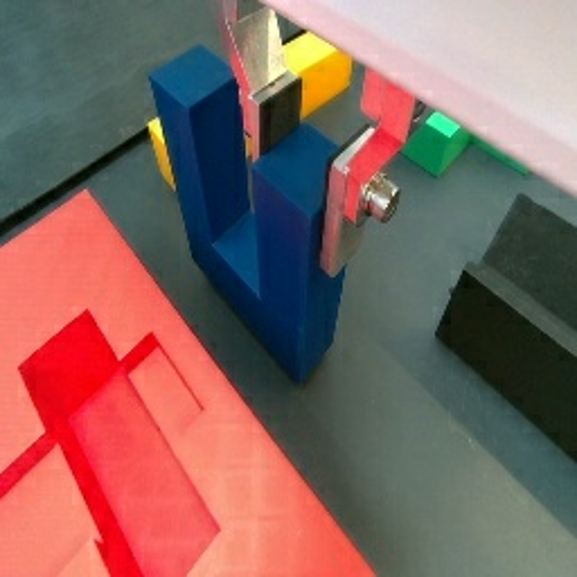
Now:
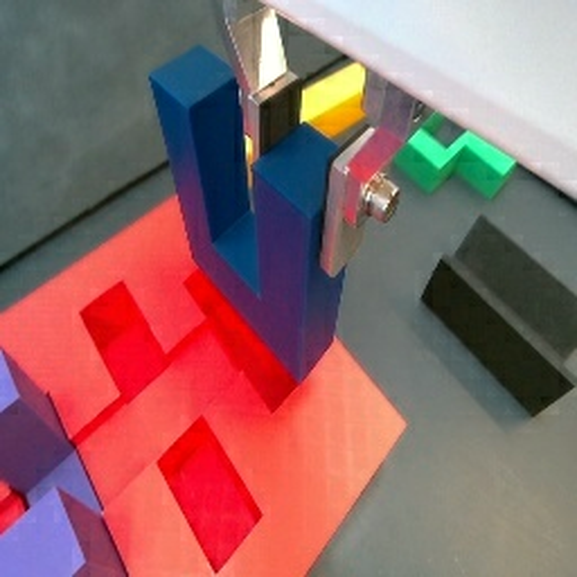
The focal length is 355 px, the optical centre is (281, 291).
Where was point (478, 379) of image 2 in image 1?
[543, 462]
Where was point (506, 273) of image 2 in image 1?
[568, 279]
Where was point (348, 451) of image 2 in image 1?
out of view
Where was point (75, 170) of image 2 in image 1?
out of view
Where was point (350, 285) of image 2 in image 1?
hidden
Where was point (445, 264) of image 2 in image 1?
[469, 277]
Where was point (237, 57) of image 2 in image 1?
moved
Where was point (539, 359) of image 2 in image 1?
out of view
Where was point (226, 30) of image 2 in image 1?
moved
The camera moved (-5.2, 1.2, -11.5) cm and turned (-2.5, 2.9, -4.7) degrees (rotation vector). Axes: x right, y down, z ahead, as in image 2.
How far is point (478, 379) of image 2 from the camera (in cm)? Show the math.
Match in image 1: (543, 462)
Lens distortion: small, but non-square pixels can throw off triangulation
Depth ≈ 31.0 cm
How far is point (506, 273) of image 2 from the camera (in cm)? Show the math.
Match in image 1: (568, 279)
Lens distortion: small
Corrected for the turn = (568, 279) rotated by (2.5, -2.9, 4.7) degrees = (540, 286)
Shift in x = 540 - 506 = 34 px
Pixels from centre = 540 - 281 = 259 px
Depth = (focal length * move right - pixels from centre * move ahead) / shift = (355 * (-5.2) - 259 * (-11.5)) / 34 = (-1846 - (-2978.5)) / 34 = 1132.5 / 34 = 33.3 cm
